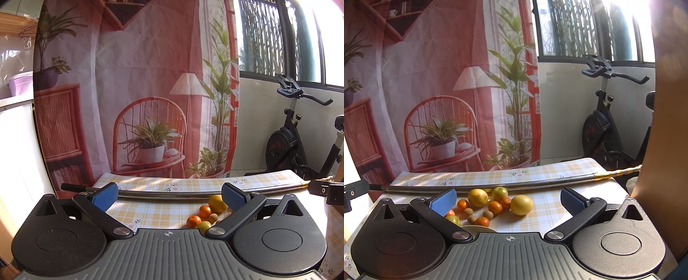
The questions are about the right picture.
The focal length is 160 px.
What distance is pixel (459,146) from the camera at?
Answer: 86.6 cm
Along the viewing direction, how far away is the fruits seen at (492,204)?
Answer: 42.3 cm
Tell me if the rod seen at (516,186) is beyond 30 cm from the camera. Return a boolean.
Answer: true
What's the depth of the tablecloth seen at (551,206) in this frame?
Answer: 43.2 cm
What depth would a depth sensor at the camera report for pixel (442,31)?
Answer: 59.8 cm
